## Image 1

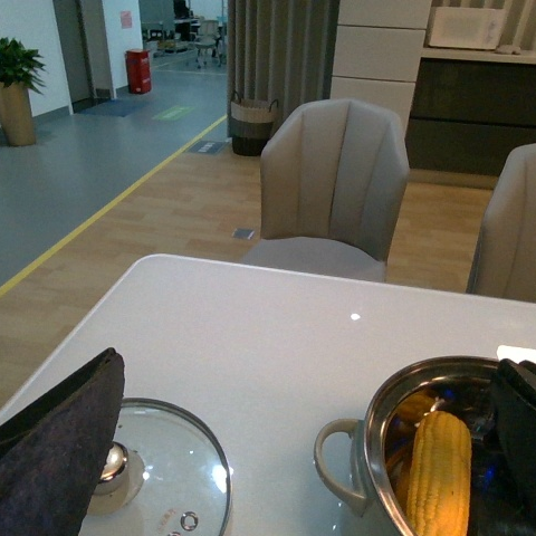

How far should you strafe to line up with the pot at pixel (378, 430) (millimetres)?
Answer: 82 millimetres right
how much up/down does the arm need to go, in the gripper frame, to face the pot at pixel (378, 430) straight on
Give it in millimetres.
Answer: 218 millimetres down
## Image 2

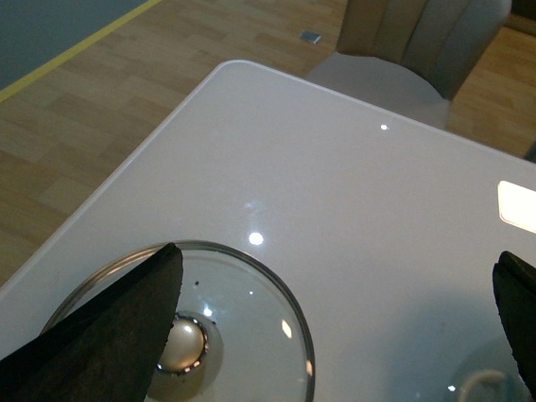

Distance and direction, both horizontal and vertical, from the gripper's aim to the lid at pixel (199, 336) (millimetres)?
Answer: 87 millimetres left, 177 millimetres down
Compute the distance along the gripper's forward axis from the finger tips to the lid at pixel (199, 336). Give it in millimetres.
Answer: 112 millimetres
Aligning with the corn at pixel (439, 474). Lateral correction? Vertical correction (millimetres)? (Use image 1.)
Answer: 128 millimetres right, 240 millimetres down
